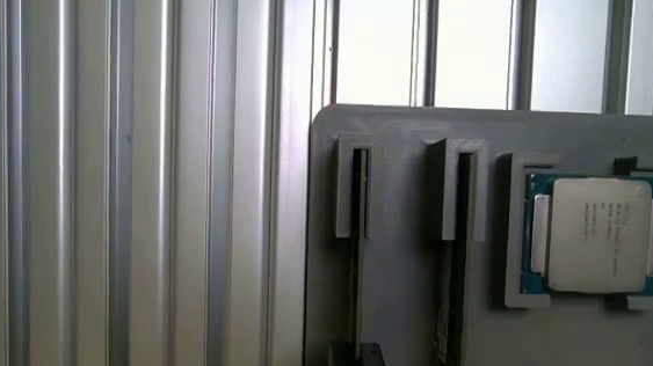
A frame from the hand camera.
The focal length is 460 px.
**Question:** To approach the processor chip at <600, 216>, should a gripper at the image's centre head left or right in the picture?
**Answer:** right

**Question:** If someone accidentally deleted half the image and the part of the grey parts holder at <589, 363> survived, which half went, left or right?
**Answer:** left

